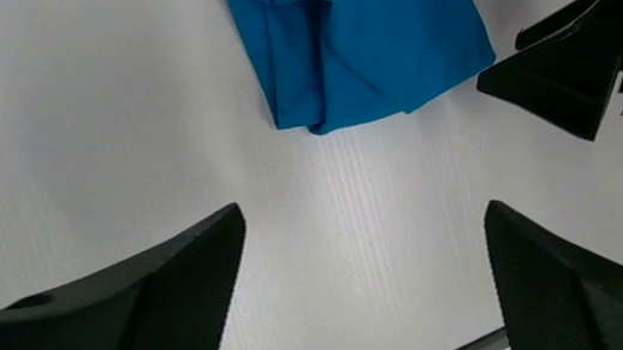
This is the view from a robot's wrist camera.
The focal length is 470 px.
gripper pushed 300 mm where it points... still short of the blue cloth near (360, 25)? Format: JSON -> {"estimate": false}
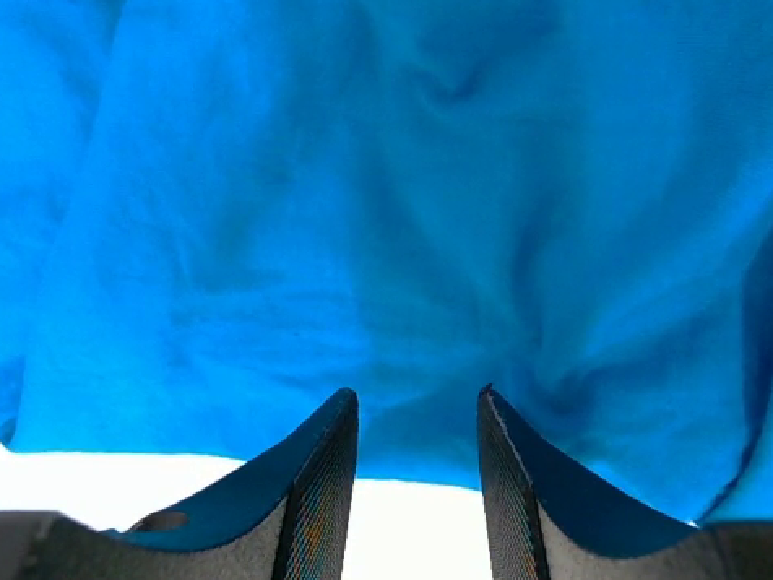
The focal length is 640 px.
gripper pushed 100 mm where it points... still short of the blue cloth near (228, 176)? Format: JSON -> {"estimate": false}
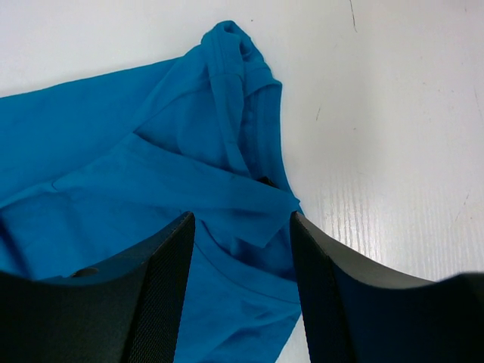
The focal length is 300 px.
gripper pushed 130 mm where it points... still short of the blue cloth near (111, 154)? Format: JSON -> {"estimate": false}
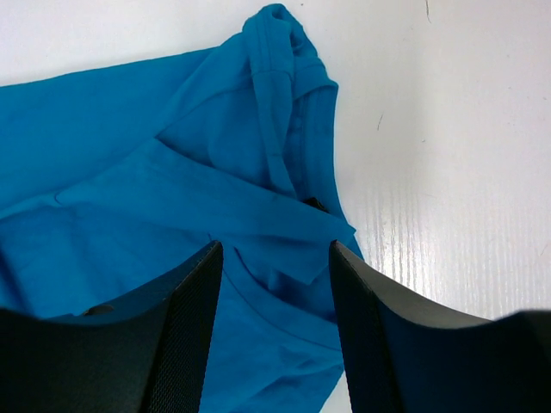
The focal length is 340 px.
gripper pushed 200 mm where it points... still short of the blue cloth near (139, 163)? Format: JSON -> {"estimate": false}
